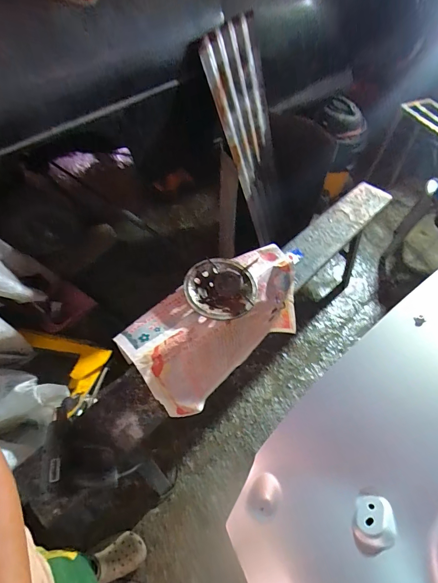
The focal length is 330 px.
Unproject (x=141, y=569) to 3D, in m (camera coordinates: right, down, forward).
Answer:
(-0.255, 0.921, 1.106)

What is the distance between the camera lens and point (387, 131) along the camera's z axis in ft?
6.420

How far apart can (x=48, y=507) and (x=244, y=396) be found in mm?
833

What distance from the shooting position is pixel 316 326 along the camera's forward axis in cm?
165.9

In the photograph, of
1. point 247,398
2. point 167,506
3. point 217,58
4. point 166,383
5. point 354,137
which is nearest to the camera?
point 166,383

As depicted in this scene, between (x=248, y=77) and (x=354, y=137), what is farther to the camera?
(x=354, y=137)

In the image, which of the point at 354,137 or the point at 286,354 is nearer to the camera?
the point at 286,354

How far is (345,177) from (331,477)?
196.9cm

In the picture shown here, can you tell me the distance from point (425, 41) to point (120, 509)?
8.759 ft

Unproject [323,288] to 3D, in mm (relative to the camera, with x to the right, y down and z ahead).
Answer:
(557, -14, 1777)

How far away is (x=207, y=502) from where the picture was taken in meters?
1.188

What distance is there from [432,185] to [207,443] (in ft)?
5.204

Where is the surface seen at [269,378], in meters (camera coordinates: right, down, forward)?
(0.227, 0.388, 1.490)

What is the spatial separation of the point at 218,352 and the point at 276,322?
0.286 meters

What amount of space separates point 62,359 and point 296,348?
3.488 feet

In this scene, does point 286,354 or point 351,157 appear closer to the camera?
point 286,354

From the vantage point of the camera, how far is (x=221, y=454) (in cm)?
129.1

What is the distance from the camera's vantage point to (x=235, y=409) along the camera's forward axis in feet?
4.605

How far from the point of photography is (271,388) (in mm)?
1472

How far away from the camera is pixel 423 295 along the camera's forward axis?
2.228 ft

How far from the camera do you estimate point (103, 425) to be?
0.937 metres

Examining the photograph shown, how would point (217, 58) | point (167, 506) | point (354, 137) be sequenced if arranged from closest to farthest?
point (217, 58) < point (167, 506) < point (354, 137)

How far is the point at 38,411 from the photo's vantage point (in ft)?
3.914
